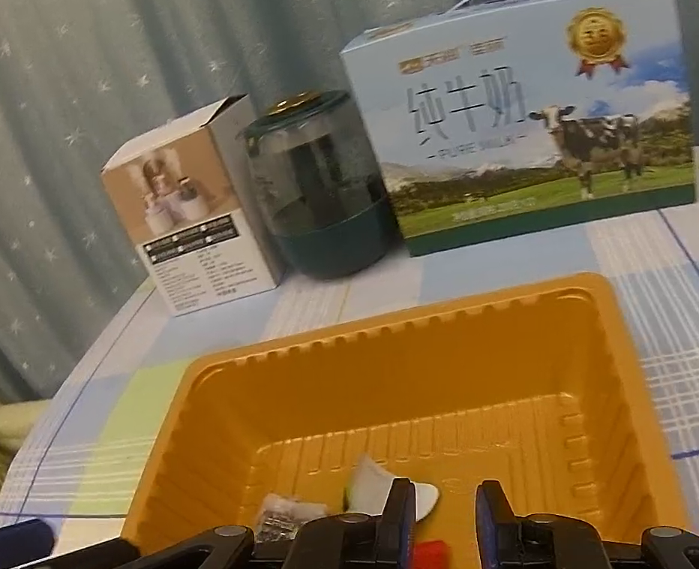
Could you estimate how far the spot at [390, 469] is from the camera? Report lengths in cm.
about 31.8 cm
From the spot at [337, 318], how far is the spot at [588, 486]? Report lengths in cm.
about 27.6 cm
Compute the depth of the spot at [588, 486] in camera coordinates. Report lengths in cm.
about 25.6 cm
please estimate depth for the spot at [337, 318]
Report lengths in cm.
about 48.7 cm
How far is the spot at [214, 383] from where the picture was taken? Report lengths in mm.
about 363 mm
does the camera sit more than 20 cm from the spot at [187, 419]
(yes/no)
yes
